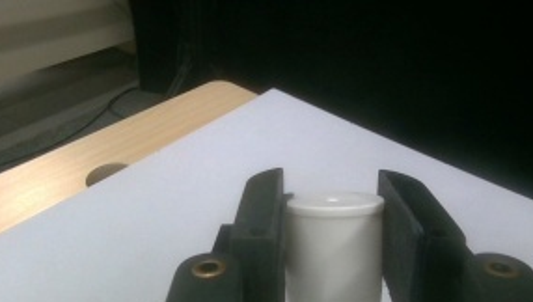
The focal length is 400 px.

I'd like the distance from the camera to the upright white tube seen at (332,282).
9.0 centimetres
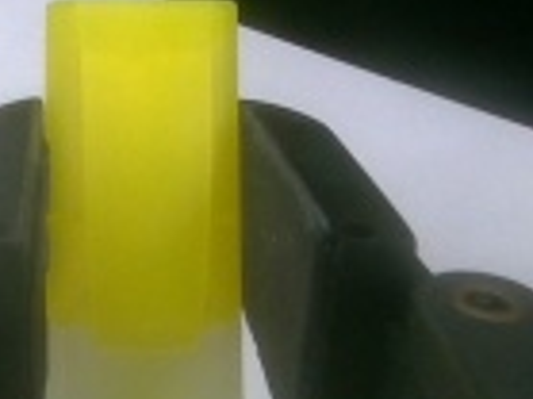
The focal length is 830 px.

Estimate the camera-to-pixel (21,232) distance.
6.9 centimetres
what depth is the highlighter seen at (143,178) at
8.5 centimetres
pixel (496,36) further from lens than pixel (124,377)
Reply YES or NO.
YES
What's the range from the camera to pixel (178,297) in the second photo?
8.6 centimetres
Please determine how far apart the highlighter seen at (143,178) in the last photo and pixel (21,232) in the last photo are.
1.9 centimetres
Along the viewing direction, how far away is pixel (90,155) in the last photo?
8.3 centimetres
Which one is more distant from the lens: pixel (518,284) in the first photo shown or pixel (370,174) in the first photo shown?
pixel (370,174) in the first photo shown
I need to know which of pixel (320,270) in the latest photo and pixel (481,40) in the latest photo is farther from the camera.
pixel (481,40) in the latest photo
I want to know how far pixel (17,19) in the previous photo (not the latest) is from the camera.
137.7 centimetres
